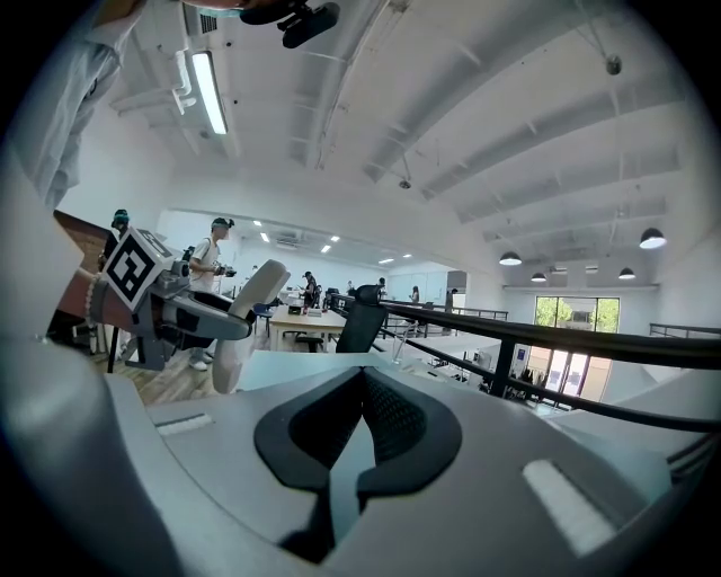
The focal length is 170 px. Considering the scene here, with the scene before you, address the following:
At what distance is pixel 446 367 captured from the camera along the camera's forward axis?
5184mm

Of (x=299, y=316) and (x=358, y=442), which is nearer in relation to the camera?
(x=358, y=442)

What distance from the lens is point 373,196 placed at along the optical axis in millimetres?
3686

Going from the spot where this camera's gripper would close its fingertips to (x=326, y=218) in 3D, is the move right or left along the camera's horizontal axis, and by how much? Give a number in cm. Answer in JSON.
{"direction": "left", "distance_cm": 76.9}

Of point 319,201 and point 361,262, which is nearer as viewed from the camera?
point 319,201

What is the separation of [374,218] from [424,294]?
3.23 m

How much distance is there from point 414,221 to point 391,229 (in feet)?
2.37

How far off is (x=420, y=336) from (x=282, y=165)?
5.32m

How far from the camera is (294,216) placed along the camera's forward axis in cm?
311.8

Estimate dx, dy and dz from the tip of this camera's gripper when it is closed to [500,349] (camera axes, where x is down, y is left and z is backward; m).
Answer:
(0.214, -0.571, -0.458)

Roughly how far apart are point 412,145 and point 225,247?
22.062 ft

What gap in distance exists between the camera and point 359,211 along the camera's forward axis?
360.9 cm

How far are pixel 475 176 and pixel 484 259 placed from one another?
3.30m

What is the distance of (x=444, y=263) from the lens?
15.808 ft

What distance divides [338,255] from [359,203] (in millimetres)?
2821

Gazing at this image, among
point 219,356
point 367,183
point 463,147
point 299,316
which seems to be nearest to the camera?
point 219,356

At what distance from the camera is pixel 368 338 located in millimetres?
1106

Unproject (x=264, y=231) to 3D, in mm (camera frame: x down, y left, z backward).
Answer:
(-1920, 3569, -5479)

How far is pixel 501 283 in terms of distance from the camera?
18.729 ft

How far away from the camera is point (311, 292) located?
13.618 feet

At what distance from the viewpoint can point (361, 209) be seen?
3.62 m

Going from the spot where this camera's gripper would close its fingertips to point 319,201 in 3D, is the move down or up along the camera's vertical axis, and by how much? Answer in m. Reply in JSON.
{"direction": "up", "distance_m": 1.797}

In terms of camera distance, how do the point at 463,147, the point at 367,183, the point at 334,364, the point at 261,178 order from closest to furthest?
the point at 334,364 < the point at 463,147 < the point at 261,178 < the point at 367,183

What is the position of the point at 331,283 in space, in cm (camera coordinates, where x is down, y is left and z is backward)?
(-5.9, 120.6, -639.3)

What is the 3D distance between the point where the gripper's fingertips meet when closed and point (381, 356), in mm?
848

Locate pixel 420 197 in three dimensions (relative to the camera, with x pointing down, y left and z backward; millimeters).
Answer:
(-2250, -1475, -4000)

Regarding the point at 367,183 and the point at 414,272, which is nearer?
the point at 367,183
